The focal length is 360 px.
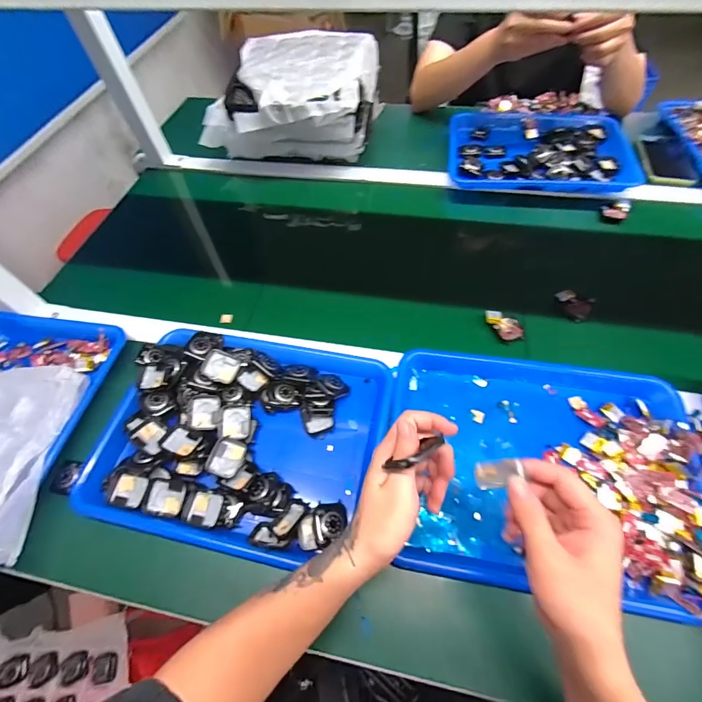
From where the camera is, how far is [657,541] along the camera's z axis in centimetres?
35.0

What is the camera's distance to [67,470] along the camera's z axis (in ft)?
1.43

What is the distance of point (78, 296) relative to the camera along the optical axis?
2.173ft

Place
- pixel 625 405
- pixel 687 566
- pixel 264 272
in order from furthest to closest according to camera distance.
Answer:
pixel 264 272
pixel 625 405
pixel 687 566

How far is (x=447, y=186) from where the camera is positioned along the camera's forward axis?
69.0 cm

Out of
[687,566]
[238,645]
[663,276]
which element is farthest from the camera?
[663,276]

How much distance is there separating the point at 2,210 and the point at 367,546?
1.27 m

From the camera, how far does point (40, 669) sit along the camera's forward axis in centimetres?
58.5

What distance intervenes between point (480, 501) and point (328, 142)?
0.66 m

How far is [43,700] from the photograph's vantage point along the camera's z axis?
557 millimetres

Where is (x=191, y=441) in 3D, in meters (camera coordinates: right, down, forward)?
(-0.191, 0.108, 0.429)

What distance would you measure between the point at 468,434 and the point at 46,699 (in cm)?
76.4

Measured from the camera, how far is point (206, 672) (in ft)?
0.92

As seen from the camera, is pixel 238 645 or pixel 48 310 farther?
pixel 48 310

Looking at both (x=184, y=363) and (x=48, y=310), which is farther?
(x=48, y=310)

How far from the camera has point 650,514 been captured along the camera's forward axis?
35.5cm

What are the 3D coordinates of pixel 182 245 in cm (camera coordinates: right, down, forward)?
(-40.1, -25.1, 86.0)

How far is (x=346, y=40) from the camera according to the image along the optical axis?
727mm

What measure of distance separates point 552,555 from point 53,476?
0.53m

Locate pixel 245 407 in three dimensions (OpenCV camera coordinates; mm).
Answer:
(-133, 71, 453)

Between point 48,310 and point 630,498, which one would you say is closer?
point 630,498

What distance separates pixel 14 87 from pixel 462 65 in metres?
1.09

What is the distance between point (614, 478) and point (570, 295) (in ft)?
0.85
